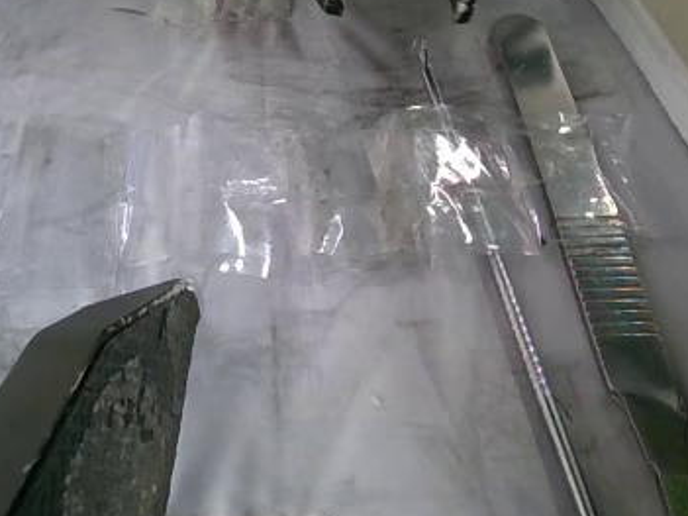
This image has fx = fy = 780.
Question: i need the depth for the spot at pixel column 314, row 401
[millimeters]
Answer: 102mm

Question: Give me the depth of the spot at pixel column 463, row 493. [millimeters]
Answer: 93mm

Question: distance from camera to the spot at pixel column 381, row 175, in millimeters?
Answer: 128mm

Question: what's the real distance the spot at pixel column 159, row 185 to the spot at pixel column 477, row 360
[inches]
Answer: 2.3in

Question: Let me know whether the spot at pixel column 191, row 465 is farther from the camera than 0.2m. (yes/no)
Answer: no

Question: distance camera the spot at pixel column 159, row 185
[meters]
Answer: 0.128m

